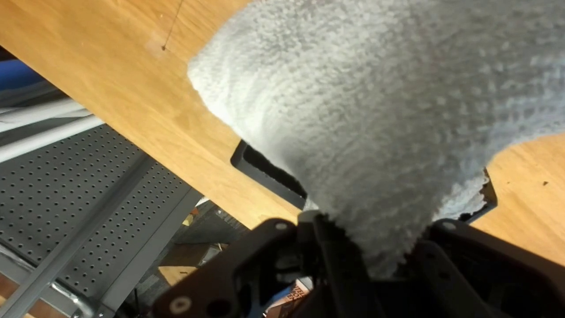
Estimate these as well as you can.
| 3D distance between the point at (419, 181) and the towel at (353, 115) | 3.1 centimeters. |
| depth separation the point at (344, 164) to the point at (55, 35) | 25.1 centimeters. |
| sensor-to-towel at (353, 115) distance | 11.2 centimeters. |
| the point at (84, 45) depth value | 35.8 centimeters. |
